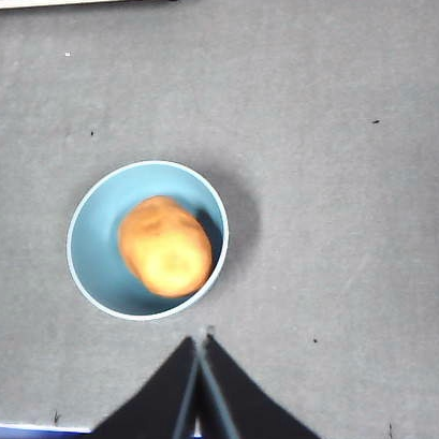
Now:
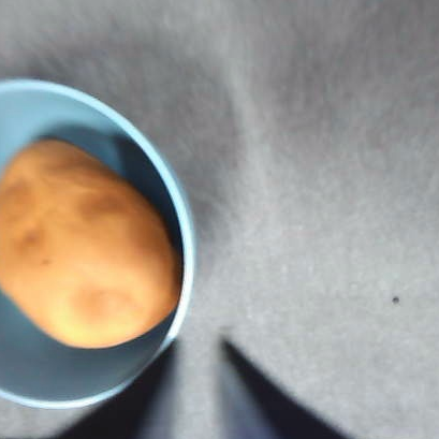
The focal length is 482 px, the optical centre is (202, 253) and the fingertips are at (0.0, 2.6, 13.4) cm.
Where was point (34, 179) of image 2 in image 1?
[160, 205]
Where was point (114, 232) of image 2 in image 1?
[192, 234]
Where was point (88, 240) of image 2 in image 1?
[181, 232]
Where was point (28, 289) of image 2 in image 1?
[143, 244]
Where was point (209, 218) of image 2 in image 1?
[228, 269]
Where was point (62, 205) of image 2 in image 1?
[172, 216]
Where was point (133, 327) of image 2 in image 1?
[182, 282]
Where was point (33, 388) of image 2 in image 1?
[114, 307]
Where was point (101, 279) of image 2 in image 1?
[179, 250]
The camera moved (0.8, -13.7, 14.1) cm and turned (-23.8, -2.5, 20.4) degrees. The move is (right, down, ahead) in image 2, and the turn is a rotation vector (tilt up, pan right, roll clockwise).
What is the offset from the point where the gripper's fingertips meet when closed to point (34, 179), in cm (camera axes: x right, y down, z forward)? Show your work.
In image 1: (160, 205)
Lens distortion: small
With the camera's turn undone = (160, 205) rotated by (23.8, 2.5, -20.4) degrees = (122, 4)
Shift in y = 4 − 179 = -175 px
Pixels from centre = 4 − 253 = -249 px
Depth = (focal length × move down − pixels from centre × move ahead) / shift = (482 × (-13.7) − (-249) × 14.1) / (-175) = (-6603.4 − (-3510.9)) / (-175) = -3092.5 / (-175) = 17.7 cm
Right of the camera = (x − centre x) × depth / focal length = (34 − 202) × 17.7 / 482 = -6.2 cm
Down from the camera = (y − centre y) × depth / focal length = (179 − 253) × 17.7 / 482 = -2.7 cm
Offset = (right, down, depth) − fingertips = (-6.2, -2.7, 17.7) − (0.0, 2.6, 13.4) = (-6.2, -5.3, 4.3) cm
Between the fingers? no
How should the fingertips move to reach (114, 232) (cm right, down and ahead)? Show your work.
In image 1: (192, 234)
Lens distortion: small
With the camera's turn undone = (192, 234) rotated by (23.8, 2.5, -20.4) degrees = (168, 24)
Shift in y = 24 − 232 = -208 px
Pixels from centre = 24 − 253 = -229 px
Depth = (focal length × move down − pixels from centre × move ahead) / shift = (482 × (-13.7) − (-229) × 14.1) / (-208) = (-6603.4 − (-3228.9)) / (-208) = -3374.5 / (-208) = 16.2 cm
Right of the camera = (x − centre x) × depth / focal length = (114 − 202) × 16.2 / 482 = -3.0 cm
Down from the camera = (y − centre y) × depth / focal length = (232 − 253) × 16.2 / 482 = -0.7 cm
Offset = (right, down, depth) − fingertips = (-3.0, -0.7, 16.2) − (0.0, 2.6, 13.4) = (-3.0, -3.3, 2.8) cm
Between the fingers? no
